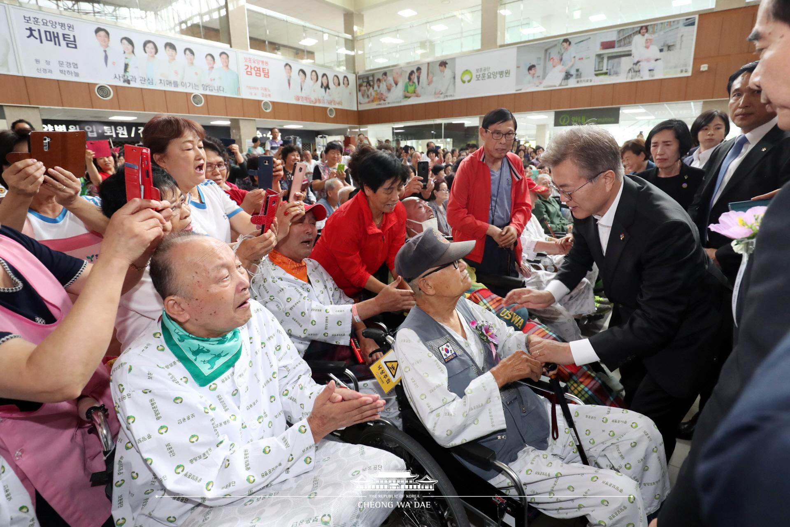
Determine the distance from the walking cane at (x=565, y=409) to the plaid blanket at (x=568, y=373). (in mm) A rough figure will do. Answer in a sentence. The distance is about 460 mm.
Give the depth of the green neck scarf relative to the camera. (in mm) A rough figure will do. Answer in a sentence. It's 1040 mm away.
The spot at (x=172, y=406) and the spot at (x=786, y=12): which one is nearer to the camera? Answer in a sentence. The closer one is the spot at (x=786, y=12).
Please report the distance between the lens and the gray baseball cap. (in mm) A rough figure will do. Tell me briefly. 1343 mm from the camera.
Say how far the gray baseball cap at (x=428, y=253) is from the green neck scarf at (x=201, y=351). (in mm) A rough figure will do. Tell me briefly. Just about 641 mm.
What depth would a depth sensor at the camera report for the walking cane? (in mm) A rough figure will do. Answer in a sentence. The camera is 1275 mm from the walking cane.
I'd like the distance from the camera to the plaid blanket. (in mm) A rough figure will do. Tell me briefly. About 1704 mm from the camera.
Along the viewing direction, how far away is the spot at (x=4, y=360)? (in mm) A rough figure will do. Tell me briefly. Looks like 827 mm.
